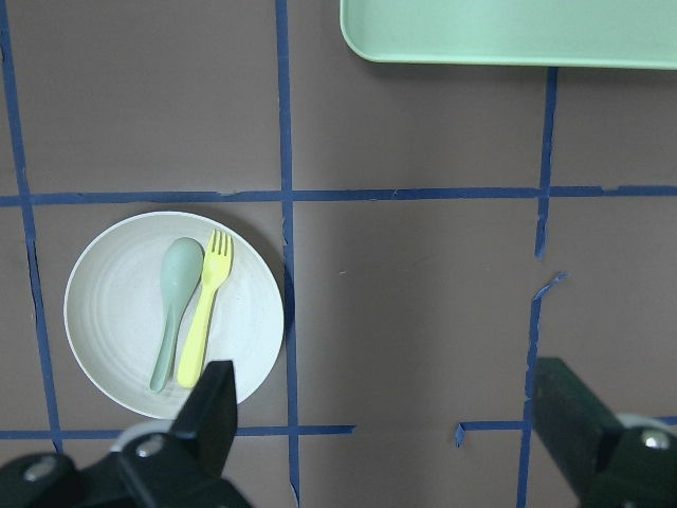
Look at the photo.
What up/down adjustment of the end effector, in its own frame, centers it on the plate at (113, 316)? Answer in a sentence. The up/down offset of the plate at (113, 316) from the tool axis, in the gripper's own frame, is 86 mm down.
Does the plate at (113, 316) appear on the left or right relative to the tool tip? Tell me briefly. Left, that's it.
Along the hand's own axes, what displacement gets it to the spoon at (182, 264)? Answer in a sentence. It's 167 mm left, 32 mm down and 286 mm forward.
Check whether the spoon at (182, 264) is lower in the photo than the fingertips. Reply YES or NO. NO.
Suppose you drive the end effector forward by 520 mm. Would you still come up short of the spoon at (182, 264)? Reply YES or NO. NO
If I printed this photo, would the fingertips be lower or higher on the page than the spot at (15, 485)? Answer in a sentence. The fingertips are higher in the photo.
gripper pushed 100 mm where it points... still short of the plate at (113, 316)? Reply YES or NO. YES
